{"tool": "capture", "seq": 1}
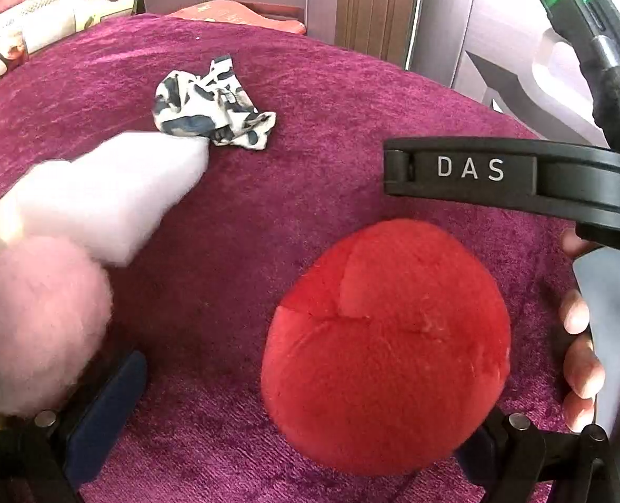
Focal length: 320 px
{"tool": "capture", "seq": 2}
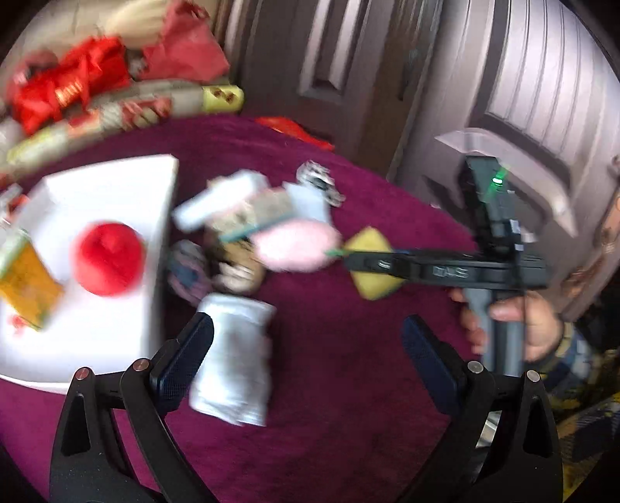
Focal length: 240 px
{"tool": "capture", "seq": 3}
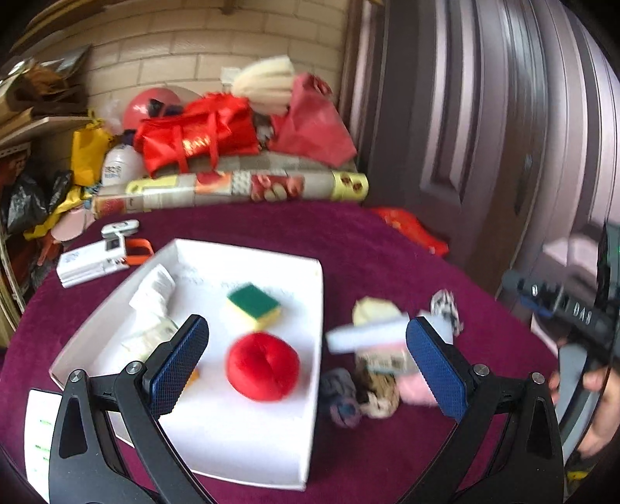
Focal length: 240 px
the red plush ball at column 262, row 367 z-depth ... 17.6 cm.
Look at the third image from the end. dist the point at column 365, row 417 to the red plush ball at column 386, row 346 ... 1.6 cm.
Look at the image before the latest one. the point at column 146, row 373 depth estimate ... 6.0 cm.
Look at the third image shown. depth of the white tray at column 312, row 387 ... 17.5 cm.
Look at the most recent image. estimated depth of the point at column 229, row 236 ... 47.4 cm.
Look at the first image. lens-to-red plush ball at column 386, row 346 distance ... 6.3 cm.
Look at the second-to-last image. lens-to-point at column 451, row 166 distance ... 54.0 cm.
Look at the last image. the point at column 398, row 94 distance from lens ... 73.3 cm.
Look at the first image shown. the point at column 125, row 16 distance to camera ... 40.8 cm.
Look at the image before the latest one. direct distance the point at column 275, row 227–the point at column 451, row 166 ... 59.2 cm.
